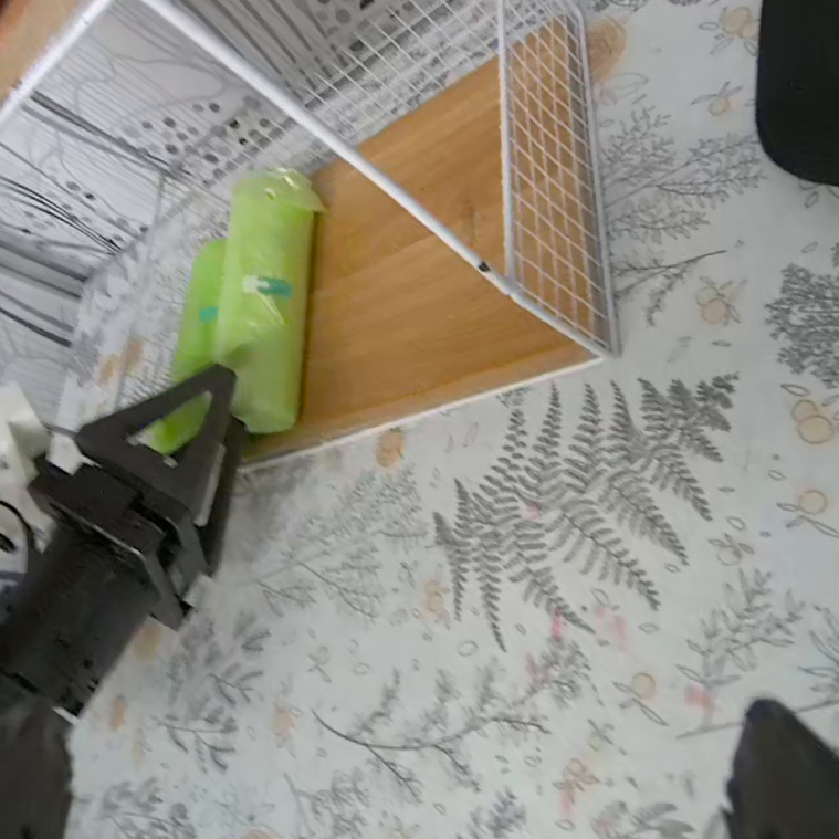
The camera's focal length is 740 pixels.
If the green roll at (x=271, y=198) were slid straight up to the top edge of the photo, would it still be in the left half?

Yes

Left or right: which direction should I push the green roll to close its gap with the photo's centre line?

Right

